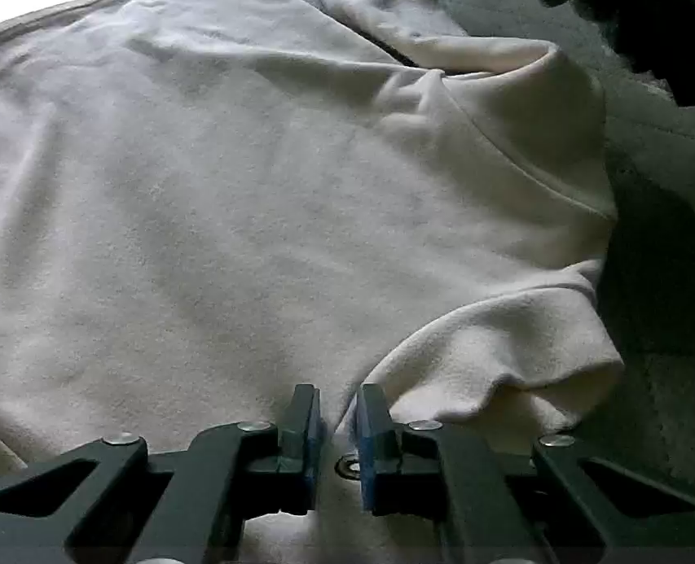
> Report the depth value at pixel (469, 25). Measure in cm. Answer in a sentence.
It's roughly 36.3 centimeters from the lens.
> Estimate, in the real 3D scene, the distance from pixel (72, 36) to pixel (59, 216). Measure in cm. Answer in a sentence.
I get 14.2 centimeters.
> What's the straight distance from pixel (525, 103) over to pixel (1, 240)? Measure in cm. Tell me briefly.
Estimated: 21.7 centimeters.
> how far away is pixel (59, 216) from the camera in this shot
Measure in cm. Answer in a sentence.
Its depth is about 21.0 centimeters.
> Camera-wise, pixel (239, 273) or pixel (72, 36), which is closer? Tell me briefly.
Closer: pixel (239, 273)
> Pixel (1, 240) vs pixel (393, 155), which is nearer the lens? Answer in a sentence.
Pixel (1, 240) is closer.
